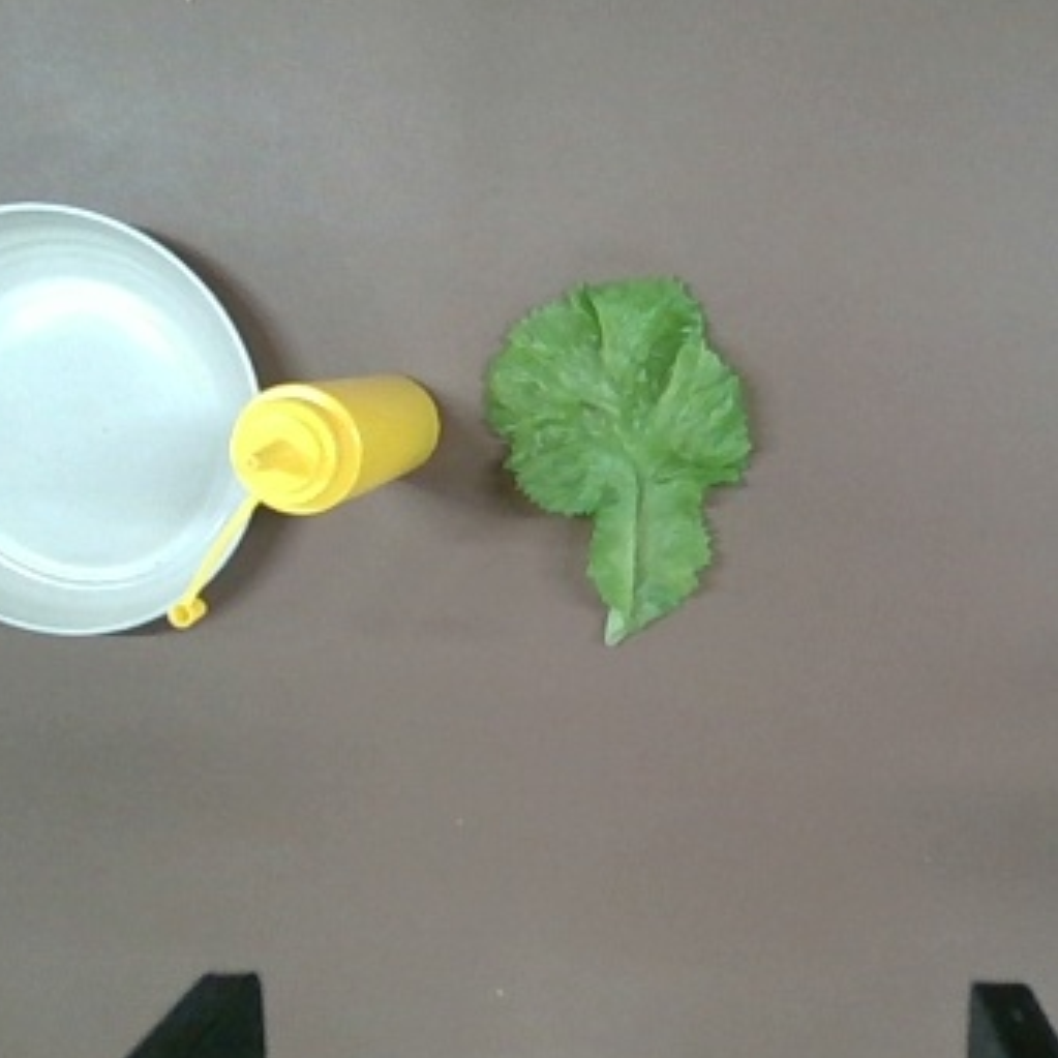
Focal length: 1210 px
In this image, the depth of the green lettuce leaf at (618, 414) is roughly 22 in.
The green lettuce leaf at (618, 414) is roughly 4 in across.
